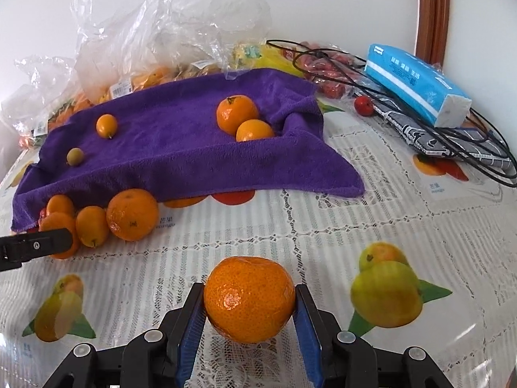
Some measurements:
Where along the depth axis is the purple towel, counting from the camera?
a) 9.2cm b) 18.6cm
b
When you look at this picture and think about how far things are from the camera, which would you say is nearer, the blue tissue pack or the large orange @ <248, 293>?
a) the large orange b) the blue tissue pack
a
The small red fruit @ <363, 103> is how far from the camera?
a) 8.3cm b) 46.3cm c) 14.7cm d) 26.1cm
d
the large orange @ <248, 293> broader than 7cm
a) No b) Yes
a
